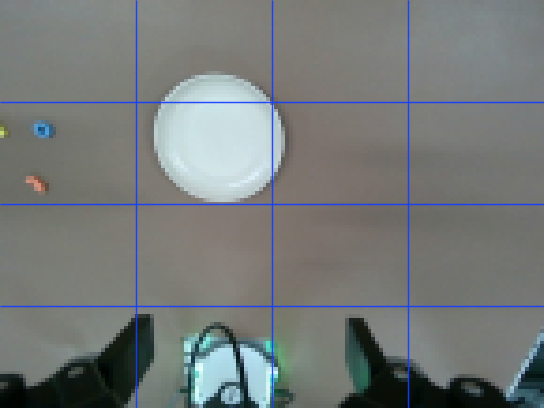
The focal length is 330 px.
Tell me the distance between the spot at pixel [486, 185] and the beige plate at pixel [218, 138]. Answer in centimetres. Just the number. 46.3
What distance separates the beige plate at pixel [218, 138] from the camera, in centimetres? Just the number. 52.4
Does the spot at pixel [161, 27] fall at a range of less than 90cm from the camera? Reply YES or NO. YES
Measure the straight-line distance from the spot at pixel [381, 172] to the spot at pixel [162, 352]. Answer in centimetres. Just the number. 59.1
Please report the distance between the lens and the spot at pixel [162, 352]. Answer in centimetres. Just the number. 71.7
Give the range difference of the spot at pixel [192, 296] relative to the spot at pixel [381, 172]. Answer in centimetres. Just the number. 10.2
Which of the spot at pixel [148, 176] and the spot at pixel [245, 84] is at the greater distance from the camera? spot at pixel [148, 176]
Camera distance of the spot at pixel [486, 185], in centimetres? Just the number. 56.4
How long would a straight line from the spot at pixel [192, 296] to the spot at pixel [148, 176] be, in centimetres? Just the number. 25.6
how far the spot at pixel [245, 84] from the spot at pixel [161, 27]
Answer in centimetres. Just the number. 14.2
